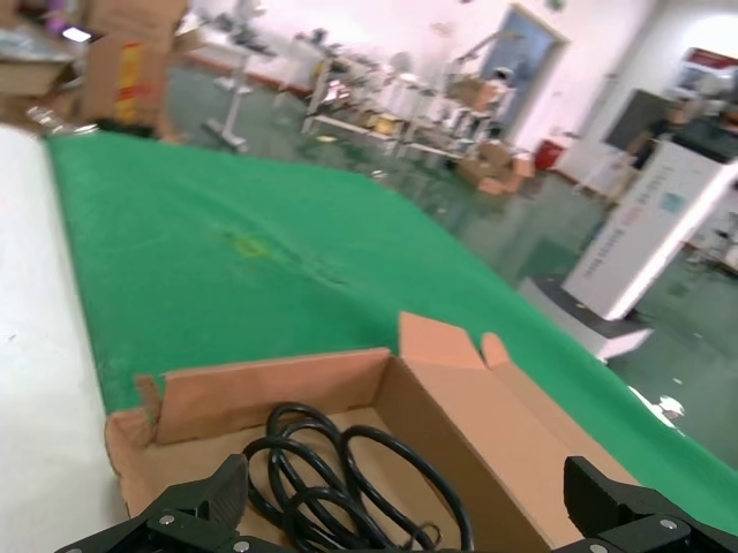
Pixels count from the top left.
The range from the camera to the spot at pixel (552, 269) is 3.412 metres.
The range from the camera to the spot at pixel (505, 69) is 5.415 metres.
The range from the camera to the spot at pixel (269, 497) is 0.273 metres.
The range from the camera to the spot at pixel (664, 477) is 0.453 metres.
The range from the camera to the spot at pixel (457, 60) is 5.123 metres.
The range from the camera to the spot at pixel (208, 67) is 4.383 metres.
